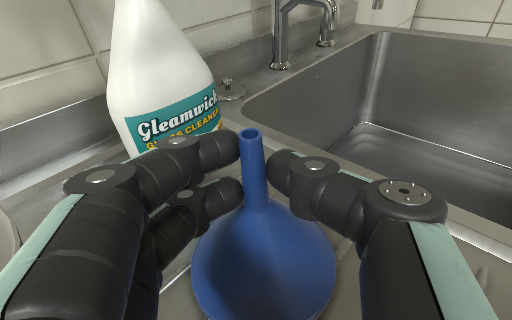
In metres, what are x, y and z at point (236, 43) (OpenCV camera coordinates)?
(-0.037, -0.219, 0.487)

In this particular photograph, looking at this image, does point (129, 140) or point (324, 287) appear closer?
point (324, 287)

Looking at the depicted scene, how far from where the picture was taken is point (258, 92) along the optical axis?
0.457m

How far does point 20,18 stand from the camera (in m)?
0.274

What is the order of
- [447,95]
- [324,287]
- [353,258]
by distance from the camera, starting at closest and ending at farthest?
[324,287] → [353,258] → [447,95]

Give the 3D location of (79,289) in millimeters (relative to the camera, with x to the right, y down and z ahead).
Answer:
(-34, 25, 49)

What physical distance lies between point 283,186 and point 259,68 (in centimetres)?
46.4

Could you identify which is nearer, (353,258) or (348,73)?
(353,258)

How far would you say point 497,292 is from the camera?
0.186 m

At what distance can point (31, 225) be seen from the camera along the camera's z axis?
26.3cm

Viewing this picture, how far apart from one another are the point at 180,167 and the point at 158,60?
0.453ft

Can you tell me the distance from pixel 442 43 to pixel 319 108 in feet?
1.129

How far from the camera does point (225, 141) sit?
135 mm

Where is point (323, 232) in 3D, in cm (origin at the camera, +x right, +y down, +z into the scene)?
(5.8, 6.2, 22.1)

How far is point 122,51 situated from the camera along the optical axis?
0.199m

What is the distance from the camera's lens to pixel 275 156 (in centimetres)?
14.3

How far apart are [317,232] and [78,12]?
365 mm

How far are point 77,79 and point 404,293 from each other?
1.324ft

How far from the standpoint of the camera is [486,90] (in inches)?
24.58

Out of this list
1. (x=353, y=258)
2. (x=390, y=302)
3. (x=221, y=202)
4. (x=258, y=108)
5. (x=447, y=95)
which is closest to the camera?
(x=390, y=302)

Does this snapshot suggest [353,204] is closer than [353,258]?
Yes

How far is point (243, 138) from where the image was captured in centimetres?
13.1

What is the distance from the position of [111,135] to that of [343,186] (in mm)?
368
